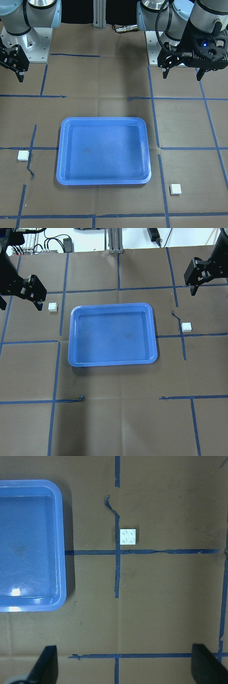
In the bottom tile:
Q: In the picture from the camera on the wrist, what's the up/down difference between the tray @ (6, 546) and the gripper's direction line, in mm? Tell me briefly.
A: Approximately 78 millimeters up.
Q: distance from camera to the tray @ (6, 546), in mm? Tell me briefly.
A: Looks like 473 millimeters.
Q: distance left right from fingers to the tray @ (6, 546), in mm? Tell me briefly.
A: Probably 229 millimeters left.
